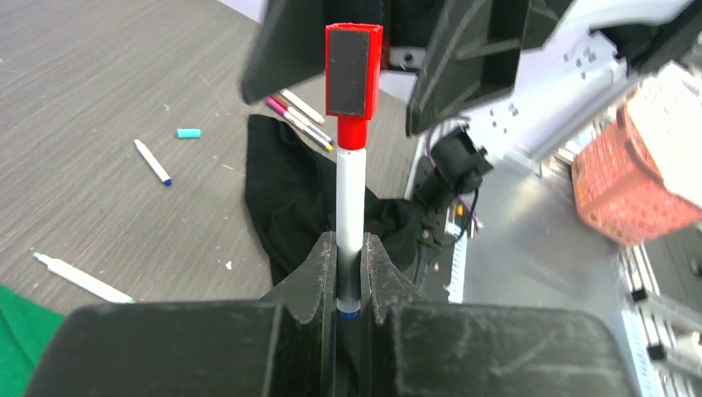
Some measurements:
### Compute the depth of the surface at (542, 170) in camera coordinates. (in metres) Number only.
0.835

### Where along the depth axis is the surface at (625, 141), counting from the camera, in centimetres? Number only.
70.9

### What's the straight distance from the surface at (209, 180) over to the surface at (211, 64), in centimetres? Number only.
25.3

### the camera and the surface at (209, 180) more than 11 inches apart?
Yes.

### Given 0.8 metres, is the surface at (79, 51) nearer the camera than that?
Yes.

